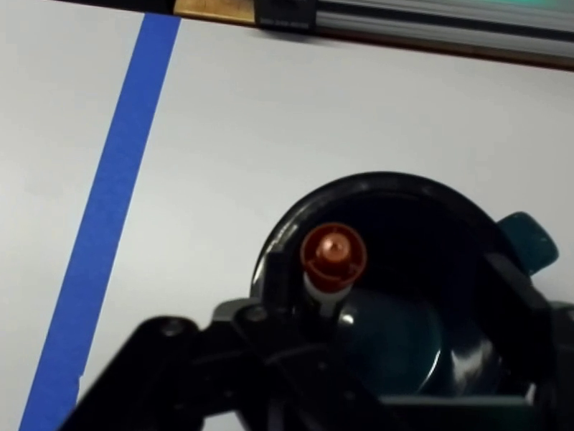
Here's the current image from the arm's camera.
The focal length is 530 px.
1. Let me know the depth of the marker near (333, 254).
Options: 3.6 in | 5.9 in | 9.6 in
5.9 in
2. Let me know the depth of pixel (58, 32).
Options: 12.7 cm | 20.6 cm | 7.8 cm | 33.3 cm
33.3 cm
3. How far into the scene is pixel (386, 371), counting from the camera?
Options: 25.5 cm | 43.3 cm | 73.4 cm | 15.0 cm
25.5 cm
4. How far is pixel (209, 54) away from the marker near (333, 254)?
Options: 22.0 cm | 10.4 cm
22.0 cm
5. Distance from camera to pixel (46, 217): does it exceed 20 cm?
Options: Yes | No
Yes
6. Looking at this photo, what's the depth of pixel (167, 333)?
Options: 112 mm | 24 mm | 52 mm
112 mm
